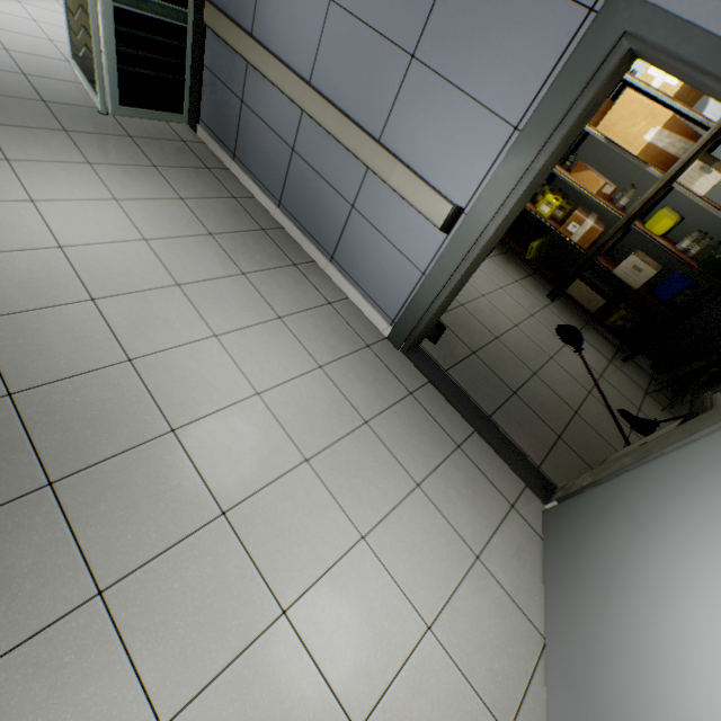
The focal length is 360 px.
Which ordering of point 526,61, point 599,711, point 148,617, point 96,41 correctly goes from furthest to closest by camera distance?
1. point 96,41
2. point 526,61
3. point 599,711
4. point 148,617

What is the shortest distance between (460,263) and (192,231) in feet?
6.91

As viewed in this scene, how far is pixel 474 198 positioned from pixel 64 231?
8.70ft

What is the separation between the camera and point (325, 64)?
102 inches

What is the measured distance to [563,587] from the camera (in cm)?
194

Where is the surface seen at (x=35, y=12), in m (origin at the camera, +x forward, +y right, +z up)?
(4.29, -3.86, 4.13)

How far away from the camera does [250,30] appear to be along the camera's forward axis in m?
2.96

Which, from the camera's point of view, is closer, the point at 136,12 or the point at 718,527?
the point at 718,527

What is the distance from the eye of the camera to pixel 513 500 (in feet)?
7.94

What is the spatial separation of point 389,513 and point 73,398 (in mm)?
1714

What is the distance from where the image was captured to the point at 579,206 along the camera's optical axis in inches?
184

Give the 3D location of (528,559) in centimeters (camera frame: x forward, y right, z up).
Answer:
(218, 102, -120)

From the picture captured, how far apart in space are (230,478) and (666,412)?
4.73 m

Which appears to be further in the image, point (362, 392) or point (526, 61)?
point (362, 392)

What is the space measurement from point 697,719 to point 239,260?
3340 mm

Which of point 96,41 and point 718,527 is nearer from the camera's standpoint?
point 718,527

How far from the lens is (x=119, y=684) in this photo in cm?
123

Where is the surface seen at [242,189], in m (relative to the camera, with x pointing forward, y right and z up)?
(3.58, -1.17, 1.70)

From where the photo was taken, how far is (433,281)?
8.24 ft

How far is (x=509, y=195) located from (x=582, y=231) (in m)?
3.09

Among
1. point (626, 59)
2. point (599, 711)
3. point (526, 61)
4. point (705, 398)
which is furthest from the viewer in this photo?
point (705, 398)

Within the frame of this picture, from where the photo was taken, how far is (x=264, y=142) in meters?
3.28

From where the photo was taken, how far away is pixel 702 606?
1352 millimetres
